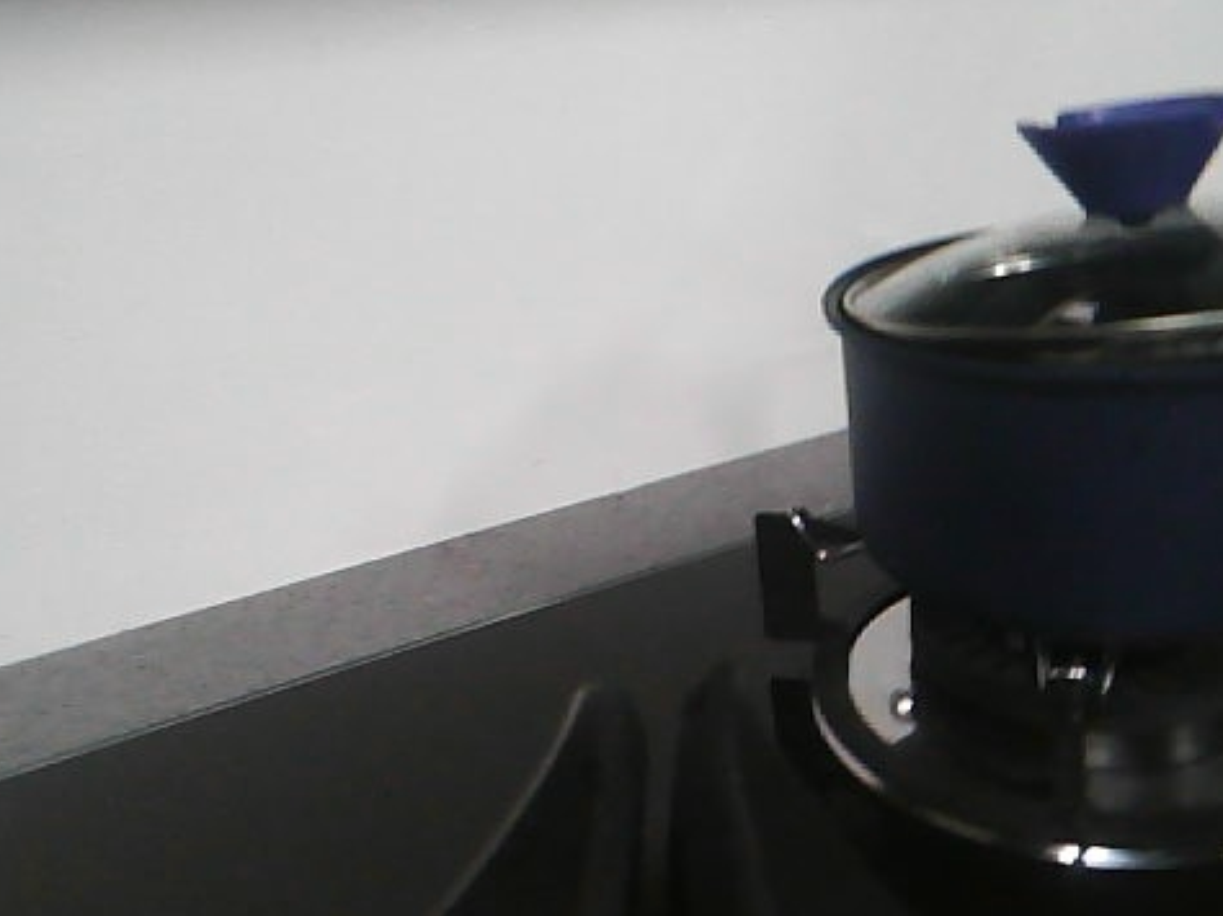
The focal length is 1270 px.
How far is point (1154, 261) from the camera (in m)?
0.336
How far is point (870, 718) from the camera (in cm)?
41.2
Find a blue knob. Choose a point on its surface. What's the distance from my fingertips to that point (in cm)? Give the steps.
Where the fingertips would meet: pixel (657, 776), depth ≈ 11.6 cm
Blue knob: pixel (1131, 156), depth ≈ 34.1 cm
Ahead = object depth - fingertip depth = 34.1 - 11.6 = 22.5 cm
Right of the fingertips ≈ 12.6 cm
Down from the fingertips ≈ -10.2 cm
Total distance = sqrt(ahead^2 + right^2 + down^2) = sqrt(22.5^2 + 12.6^2 + (-10.2)^2) = 27.7 cm
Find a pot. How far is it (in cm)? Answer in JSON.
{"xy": [1100, 481], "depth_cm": 31.3}
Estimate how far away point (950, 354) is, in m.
0.324
